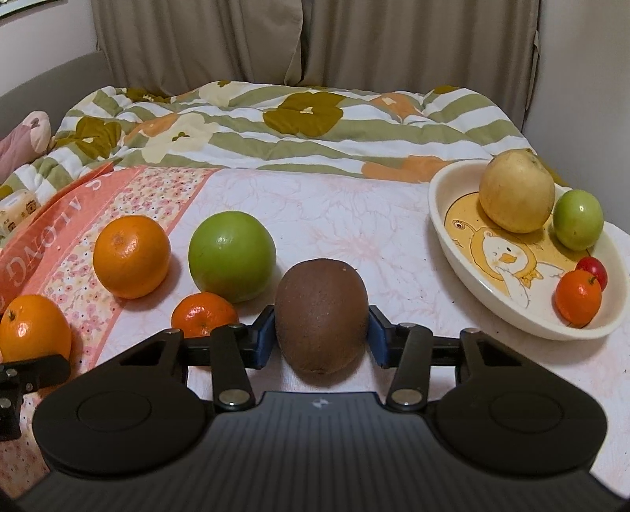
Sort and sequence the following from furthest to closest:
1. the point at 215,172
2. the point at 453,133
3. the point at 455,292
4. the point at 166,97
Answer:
the point at 166,97 → the point at 453,133 → the point at 215,172 → the point at 455,292

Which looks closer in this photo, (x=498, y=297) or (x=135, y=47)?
(x=498, y=297)

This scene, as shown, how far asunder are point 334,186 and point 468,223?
123 mm

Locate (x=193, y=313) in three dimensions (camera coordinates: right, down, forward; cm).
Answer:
(-6.2, 3.5, 13.3)

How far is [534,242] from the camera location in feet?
0.671

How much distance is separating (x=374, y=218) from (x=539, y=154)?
47.09 inches

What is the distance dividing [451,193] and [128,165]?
0.825 m

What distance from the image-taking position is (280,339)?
123mm

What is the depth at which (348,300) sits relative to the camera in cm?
12.2

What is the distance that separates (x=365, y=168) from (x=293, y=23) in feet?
2.280

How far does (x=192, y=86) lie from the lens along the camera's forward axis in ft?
3.924

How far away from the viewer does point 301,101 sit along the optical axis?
2.866 feet

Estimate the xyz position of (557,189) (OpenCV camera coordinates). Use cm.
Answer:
(24.2, -5.5, 22.1)

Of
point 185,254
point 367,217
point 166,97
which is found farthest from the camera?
point 166,97

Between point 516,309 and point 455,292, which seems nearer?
point 516,309

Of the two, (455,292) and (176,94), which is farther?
(176,94)

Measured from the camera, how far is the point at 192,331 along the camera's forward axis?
0.129 m

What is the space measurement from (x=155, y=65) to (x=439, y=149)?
1.362 m

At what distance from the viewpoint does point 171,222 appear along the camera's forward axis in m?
0.231

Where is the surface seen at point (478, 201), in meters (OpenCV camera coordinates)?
(0.147, -0.039, 0.242)

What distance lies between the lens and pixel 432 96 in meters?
0.961

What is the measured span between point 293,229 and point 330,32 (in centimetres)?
112.2

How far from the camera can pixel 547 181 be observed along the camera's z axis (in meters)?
0.180
